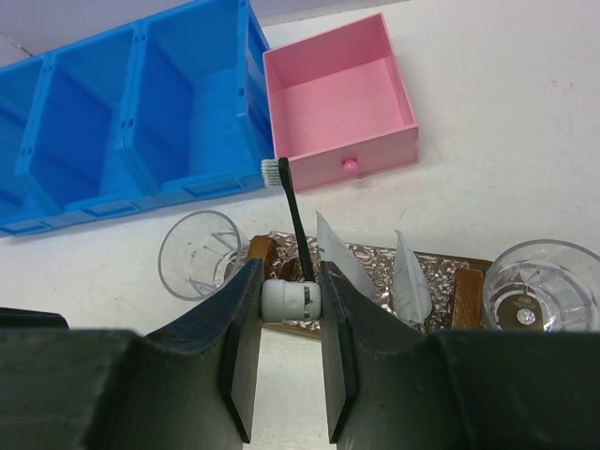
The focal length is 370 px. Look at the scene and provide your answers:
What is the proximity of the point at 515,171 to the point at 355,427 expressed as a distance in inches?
15.59

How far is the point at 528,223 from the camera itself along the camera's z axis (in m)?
0.365

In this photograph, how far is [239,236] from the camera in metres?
0.322

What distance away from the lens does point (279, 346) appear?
1.296 feet

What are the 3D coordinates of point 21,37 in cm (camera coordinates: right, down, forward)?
(-52.4, -35.1, 69.1)

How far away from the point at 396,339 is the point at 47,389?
0.059 m

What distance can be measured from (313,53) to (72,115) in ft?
1.167

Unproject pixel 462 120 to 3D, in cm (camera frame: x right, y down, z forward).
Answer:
(19.1, -11.9, 42.5)

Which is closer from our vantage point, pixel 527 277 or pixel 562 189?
pixel 527 277

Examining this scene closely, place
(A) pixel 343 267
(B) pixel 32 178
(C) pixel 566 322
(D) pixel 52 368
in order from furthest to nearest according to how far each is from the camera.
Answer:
(B) pixel 32 178 > (C) pixel 566 322 > (A) pixel 343 267 > (D) pixel 52 368

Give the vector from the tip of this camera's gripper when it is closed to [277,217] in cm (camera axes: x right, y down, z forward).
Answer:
(-2.3, -2.6, 30.2)

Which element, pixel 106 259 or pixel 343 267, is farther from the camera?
pixel 106 259

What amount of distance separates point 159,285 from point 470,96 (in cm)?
44.4

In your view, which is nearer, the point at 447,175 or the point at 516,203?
the point at 516,203

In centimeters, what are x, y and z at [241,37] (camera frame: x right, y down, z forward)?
(-6.5, -21.2, 42.0)

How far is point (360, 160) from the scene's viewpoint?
1.325 feet

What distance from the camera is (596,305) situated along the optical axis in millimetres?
258

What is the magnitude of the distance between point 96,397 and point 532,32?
560 mm

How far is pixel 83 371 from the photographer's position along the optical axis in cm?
3.1

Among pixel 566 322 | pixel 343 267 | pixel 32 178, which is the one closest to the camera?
pixel 343 267

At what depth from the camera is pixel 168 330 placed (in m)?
0.079

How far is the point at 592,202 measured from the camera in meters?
0.354

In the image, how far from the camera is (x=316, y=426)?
0.357 metres

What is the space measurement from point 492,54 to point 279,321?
0.463m

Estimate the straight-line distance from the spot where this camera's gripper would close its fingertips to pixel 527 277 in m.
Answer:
0.246

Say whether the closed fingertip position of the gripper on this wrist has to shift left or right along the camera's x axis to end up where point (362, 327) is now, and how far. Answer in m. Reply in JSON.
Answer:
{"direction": "right", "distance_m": 0.017}

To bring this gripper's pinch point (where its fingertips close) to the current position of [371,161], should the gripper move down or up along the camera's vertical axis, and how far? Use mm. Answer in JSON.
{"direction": "up", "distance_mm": 87}
